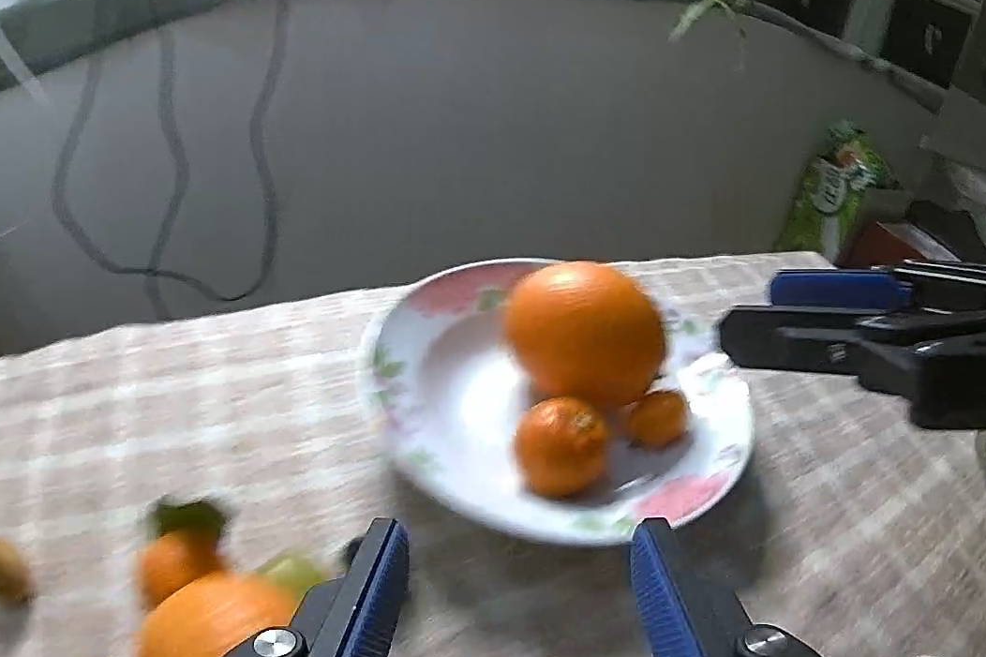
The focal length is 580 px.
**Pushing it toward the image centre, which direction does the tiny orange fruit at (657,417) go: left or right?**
left

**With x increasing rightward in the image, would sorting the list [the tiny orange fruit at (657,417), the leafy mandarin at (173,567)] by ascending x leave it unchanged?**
no

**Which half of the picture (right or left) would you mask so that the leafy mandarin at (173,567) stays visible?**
right

